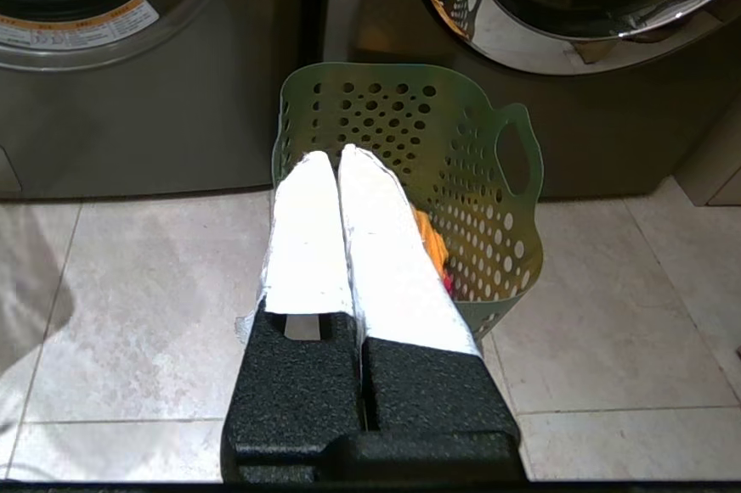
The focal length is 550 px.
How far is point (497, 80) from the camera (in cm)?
81.5
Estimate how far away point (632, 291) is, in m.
0.922
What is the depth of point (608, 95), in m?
0.854
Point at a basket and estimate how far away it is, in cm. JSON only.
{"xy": [407, 109], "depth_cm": 82.9}
